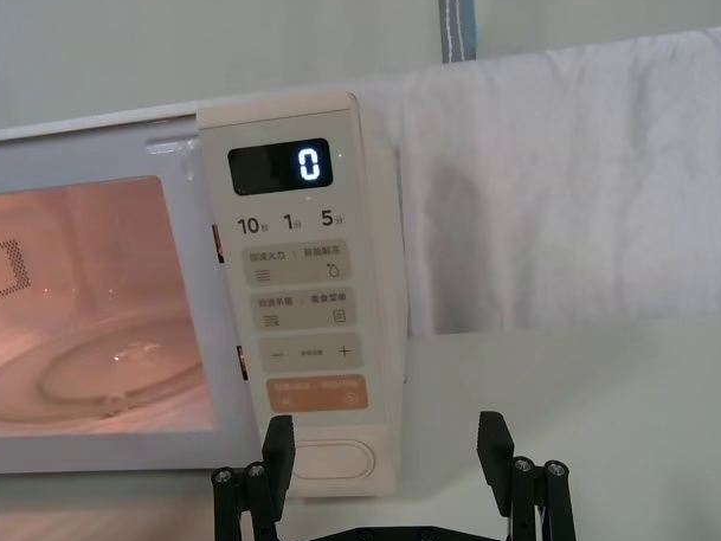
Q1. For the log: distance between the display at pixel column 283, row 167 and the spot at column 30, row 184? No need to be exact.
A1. 141 millimeters

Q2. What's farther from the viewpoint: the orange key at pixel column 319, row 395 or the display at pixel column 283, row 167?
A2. the orange key

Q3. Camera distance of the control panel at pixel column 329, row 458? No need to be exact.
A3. 284 millimeters

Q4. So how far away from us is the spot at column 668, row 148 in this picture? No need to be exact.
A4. 532 millimeters

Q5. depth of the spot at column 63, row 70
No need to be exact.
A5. 763 millimeters

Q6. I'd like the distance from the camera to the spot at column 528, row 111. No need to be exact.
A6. 539 millimeters

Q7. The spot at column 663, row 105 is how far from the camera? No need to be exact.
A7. 521 millimeters

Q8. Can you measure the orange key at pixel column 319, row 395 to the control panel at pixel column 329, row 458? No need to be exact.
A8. 44 millimeters

